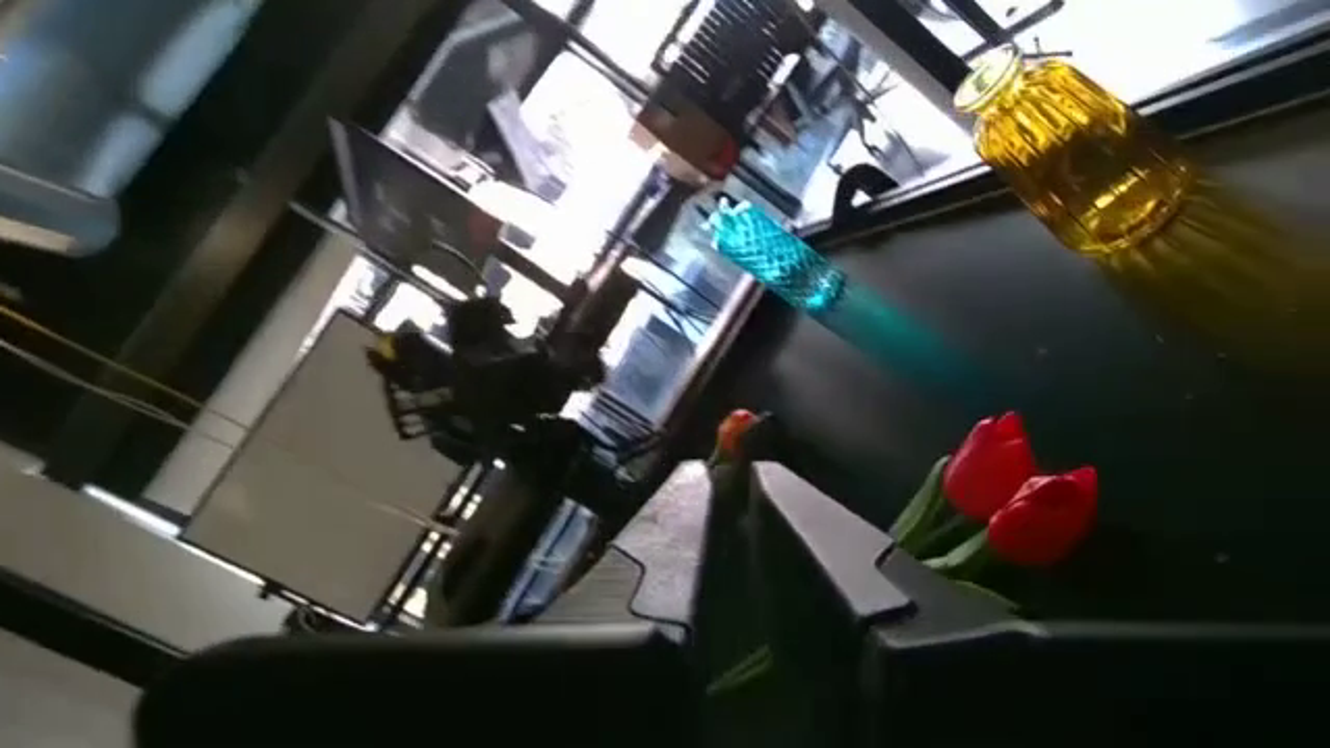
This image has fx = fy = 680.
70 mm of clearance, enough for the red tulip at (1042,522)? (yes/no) Yes
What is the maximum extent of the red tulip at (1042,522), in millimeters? 48 mm
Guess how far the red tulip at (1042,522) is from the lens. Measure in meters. 0.254 m
